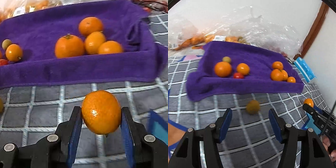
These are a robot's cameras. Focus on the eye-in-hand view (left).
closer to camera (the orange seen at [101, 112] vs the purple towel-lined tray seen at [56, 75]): orange
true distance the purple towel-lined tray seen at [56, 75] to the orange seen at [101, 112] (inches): 4
